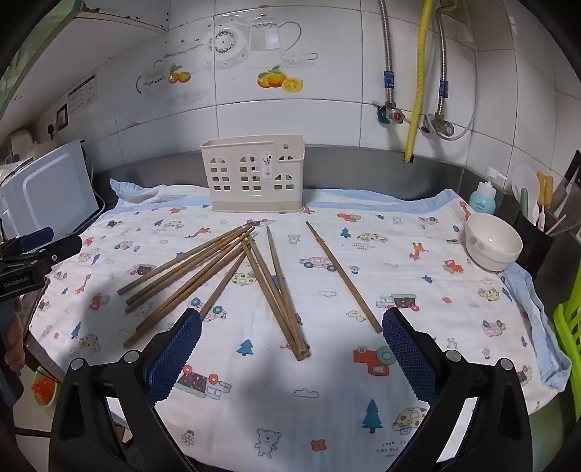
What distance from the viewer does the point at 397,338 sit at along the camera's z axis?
0.288 ft

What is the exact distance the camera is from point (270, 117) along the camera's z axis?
0.438 metres

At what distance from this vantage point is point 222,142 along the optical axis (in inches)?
16.02

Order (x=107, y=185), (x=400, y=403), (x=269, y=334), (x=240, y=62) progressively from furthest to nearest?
(x=107, y=185) → (x=240, y=62) → (x=269, y=334) → (x=400, y=403)

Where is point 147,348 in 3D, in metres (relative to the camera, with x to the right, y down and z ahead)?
(-0.055, 0.040, 0.068)

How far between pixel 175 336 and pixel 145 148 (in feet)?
2.002

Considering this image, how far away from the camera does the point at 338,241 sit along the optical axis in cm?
35.2

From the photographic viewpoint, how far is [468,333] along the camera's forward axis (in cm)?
19.3

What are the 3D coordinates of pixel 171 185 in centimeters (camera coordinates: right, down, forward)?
(-29.8, -15.6, 49.6)

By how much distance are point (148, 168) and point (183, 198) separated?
0.511ft

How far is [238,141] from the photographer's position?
405mm

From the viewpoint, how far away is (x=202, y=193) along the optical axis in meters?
0.495

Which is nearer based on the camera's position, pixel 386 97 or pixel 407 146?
pixel 386 97

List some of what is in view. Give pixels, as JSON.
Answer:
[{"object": "white bowl", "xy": [492, 241]}, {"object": "soap bottle", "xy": [483, 200]}, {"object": "black utensil caddy", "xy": [532, 243]}]

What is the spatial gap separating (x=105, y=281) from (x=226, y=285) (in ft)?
0.732

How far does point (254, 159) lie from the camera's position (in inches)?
14.61

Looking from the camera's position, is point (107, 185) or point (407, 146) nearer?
point (407, 146)

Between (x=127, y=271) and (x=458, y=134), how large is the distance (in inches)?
30.50
